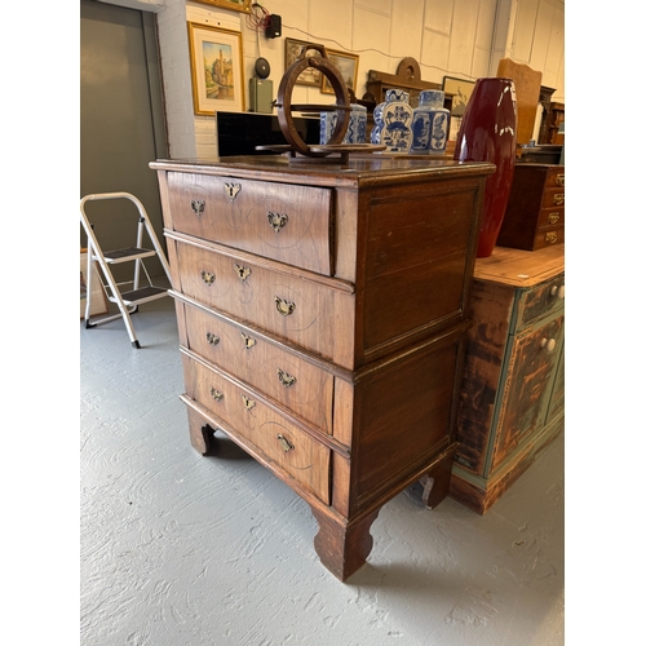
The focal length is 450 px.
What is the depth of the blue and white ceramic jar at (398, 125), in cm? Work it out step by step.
Edges: (398, 89), (395, 151)
Real size: about 23.5 cm
Apparent size = sqrt((398 - 395)^2 + (151 - 89)^2) = 62 px
Depth = focal length * real size / apparent size = 450 * 23.5 / 62 = 170.6 cm
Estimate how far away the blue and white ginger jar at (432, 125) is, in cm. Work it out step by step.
Edges: (433, 89), (426, 154)
Real size: about 24.9 cm
Apparent size = sqrt((433 - 426)^2 + (154 - 89)^2) = 65 px
Depth = focal length * real size / apparent size = 450 * 24.9 / 65 = 172.4 cm
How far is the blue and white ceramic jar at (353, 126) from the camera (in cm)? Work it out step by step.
Edges: (320, 124), (366, 124)
Real size: about 18.0 cm
Apparent size = 366 - 320 = 46 px
Depth = focal length * real size / apparent size = 450 * 18.0 / 46 = 176.1 cm
